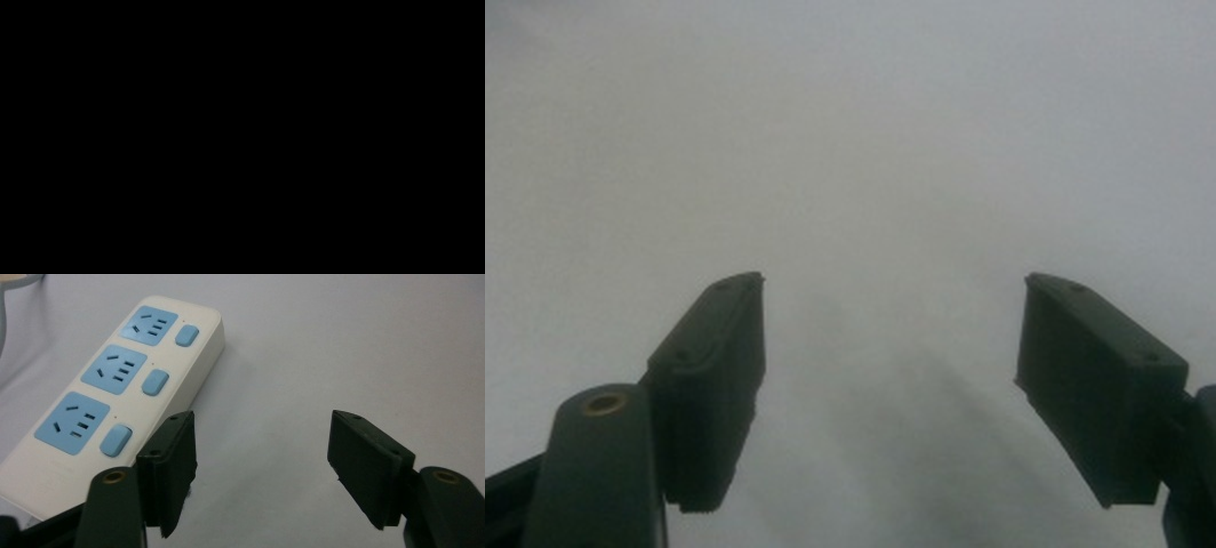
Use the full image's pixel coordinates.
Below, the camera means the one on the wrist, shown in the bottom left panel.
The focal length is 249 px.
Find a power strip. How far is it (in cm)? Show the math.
Pixel: (119, 382)
Edge pixels: (29, 513), (203, 307)
Span in the image = √((203 - 29)² + (513 - 307)²) = 270 px
True span ≈ 16.4 cm
Depth = focal length · true span / span in the image = 249 · 16.4 / 270 = 15.1 cm
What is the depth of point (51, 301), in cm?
25.1
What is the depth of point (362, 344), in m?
0.20
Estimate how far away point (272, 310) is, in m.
0.22
